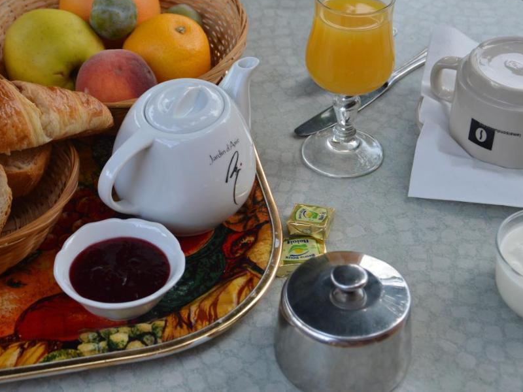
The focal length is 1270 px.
Judging by the image, how wide do you think the white teapot is? No need to be exact.

Somewhere near 143 mm.

Compute the depth of the white teapot in camera coordinates. No need to be exact.

Somewhere near 897 mm.

What's the straight distance from the white teapot near [184, 153] over to the glass of orange juice near [350, 68]? No need to be exact.

Roughly 169 mm.

